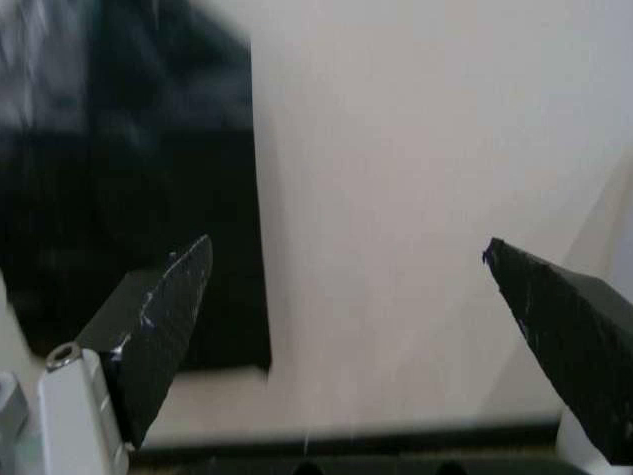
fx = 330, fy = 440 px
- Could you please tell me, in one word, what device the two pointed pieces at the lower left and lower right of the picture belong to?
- Gripper
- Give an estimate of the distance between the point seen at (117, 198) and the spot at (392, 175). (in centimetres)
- Roughly 32.6 centimeters in a straight line.
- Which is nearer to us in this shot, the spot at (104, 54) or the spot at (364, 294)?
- the spot at (104, 54)
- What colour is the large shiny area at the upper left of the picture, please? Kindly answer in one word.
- Black
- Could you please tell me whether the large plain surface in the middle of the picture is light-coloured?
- Yes, it is pale.
